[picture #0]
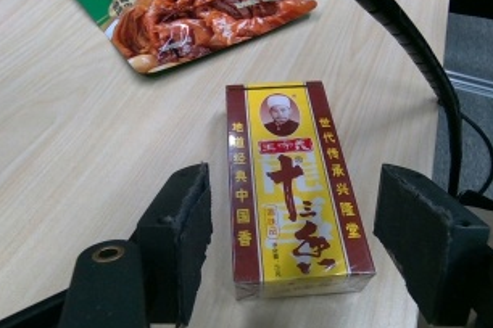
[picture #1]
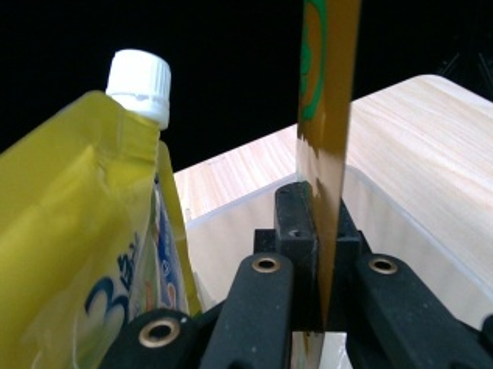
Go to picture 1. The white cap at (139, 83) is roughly 0.8in across.
